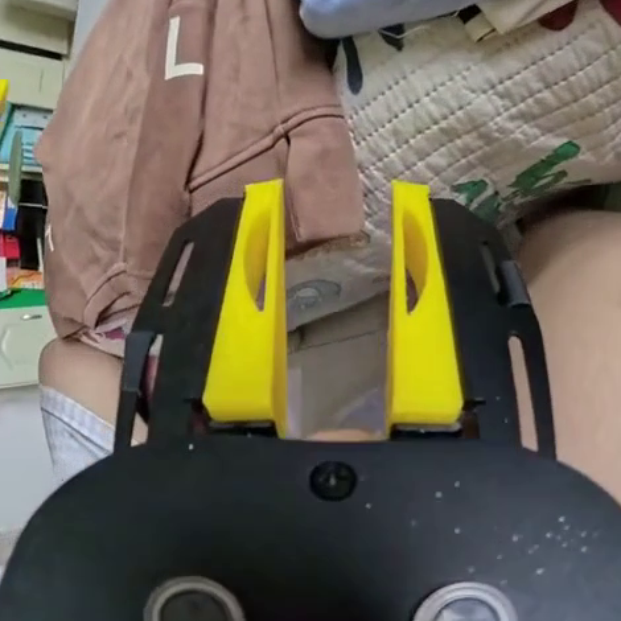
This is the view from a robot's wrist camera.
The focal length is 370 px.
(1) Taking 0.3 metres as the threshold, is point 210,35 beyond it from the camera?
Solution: Nope
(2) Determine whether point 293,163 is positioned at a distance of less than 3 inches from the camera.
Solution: Nope
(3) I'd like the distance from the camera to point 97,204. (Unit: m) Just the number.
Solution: 0.306
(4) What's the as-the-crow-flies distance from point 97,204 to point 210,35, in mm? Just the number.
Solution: 192
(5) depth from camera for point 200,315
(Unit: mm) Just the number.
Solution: 81
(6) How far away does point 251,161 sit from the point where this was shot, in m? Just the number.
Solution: 0.185
